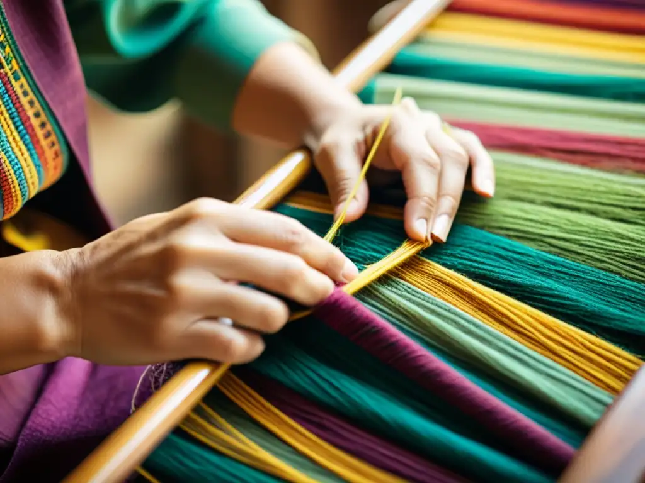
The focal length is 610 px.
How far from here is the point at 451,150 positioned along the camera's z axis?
0.62 m

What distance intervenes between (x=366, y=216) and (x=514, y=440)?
10.5 inches

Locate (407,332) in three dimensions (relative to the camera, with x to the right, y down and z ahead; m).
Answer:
(0.07, 0.07, 0.49)

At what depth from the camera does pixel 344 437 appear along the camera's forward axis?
448 mm

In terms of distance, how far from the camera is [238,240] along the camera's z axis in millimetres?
469

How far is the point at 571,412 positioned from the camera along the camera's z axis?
431mm

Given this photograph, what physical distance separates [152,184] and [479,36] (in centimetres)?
135

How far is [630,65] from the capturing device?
0.76m

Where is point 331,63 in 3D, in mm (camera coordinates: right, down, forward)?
(26, -506, 1746)

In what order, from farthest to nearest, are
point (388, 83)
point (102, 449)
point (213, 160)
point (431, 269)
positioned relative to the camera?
point (213, 160) > point (388, 83) > point (431, 269) > point (102, 449)

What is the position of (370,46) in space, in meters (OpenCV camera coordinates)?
(0.06, -0.25, 0.80)

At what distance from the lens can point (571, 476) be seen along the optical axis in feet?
1.24

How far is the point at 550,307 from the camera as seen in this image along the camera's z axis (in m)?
0.51

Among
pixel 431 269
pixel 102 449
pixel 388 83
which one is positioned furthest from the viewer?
pixel 388 83

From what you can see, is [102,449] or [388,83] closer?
[102,449]

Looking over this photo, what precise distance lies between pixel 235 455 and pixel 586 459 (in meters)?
0.24

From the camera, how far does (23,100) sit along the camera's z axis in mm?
605

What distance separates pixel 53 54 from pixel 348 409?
47 centimetres

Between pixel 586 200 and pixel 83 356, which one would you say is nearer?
pixel 83 356

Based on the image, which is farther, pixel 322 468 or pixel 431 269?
pixel 431 269

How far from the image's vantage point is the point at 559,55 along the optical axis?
2.59ft

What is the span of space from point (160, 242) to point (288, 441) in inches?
6.9

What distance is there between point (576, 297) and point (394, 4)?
60 cm
